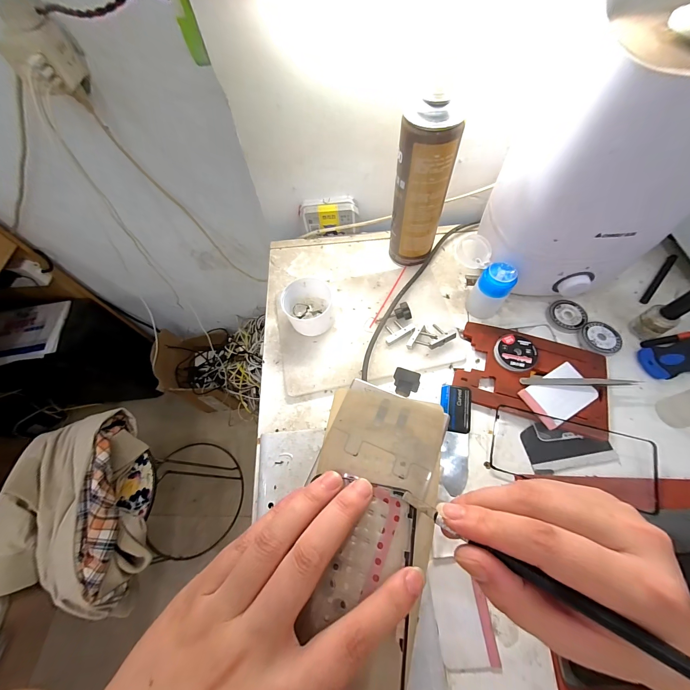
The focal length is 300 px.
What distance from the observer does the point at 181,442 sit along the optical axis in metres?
1.117

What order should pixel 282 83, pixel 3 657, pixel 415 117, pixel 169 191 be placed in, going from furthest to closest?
pixel 3 657 → pixel 169 191 → pixel 282 83 → pixel 415 117

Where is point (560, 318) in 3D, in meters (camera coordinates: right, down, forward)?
(0.290, -0.035, 0.401)

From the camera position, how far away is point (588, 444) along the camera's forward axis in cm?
33.4

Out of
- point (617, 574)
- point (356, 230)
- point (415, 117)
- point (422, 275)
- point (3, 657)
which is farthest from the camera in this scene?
point (3, 657)

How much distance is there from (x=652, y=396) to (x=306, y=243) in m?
0.506

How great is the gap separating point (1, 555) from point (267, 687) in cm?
77.7

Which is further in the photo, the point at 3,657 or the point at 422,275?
the point at 3,657

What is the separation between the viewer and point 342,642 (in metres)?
0.139

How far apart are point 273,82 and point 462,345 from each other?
0.388 metres

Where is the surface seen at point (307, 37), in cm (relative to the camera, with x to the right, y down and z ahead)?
(-3.9, -32.1, 31.2)

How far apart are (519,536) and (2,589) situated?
0.918m

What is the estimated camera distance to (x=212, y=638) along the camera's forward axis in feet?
0.444

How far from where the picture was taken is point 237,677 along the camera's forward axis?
0.127 meters

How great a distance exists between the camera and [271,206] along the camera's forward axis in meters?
0.479

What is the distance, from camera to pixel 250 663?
0.425ft

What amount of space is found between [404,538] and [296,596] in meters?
0.071

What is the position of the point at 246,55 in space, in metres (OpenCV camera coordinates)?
(-0.105, -0.309, 0.319)

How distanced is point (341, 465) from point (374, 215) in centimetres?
41.8

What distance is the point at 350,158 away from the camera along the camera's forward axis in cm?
42.7

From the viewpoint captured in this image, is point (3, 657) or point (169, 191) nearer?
point (169, 191)

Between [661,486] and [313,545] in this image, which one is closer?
[313,545]

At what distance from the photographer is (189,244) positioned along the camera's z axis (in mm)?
772
